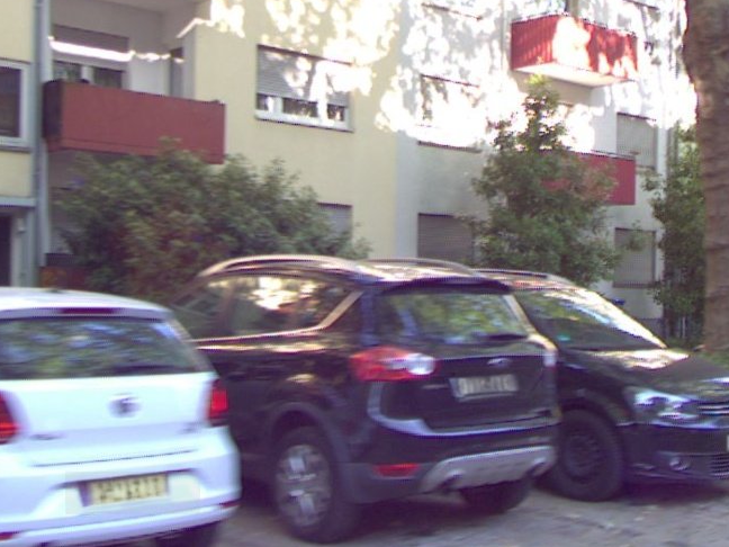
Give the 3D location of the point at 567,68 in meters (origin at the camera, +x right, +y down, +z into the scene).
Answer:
(4.62, -4.51, 25.82)

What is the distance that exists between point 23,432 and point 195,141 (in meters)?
13.9

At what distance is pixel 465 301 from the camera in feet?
25.5

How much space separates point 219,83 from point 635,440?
13.4 metres

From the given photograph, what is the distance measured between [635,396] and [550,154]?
14.3 m

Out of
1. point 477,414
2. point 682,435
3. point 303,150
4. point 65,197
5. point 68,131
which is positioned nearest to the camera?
point 477,414

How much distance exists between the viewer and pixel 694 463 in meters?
7.97

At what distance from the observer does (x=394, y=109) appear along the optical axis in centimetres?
2272

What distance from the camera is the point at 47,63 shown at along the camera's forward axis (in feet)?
61.8

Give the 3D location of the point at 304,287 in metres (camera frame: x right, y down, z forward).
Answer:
(-0.39, 0.09, 7.13)

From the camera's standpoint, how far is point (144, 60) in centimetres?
2012

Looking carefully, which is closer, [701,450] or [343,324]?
[343,324]

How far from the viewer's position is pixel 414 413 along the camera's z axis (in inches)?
251

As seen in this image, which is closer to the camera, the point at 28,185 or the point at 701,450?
the point at 701,450

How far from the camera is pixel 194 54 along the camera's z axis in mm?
19495

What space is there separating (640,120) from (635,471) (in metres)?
22.0

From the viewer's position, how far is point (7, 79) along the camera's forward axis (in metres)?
18.1

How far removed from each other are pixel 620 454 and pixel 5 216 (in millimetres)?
12793

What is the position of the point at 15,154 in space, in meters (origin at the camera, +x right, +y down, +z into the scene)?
(-5.47, -1.78, 17.30)

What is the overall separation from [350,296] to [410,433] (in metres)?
0.94

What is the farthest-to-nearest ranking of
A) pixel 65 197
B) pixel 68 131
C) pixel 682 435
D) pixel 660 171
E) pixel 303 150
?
pixel 660 171 > pixel 303 150 > pixel 68 131 > pixel 65 197 > pixel 682 435

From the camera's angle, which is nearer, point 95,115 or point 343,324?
point 343,324

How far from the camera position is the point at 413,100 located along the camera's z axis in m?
23.1
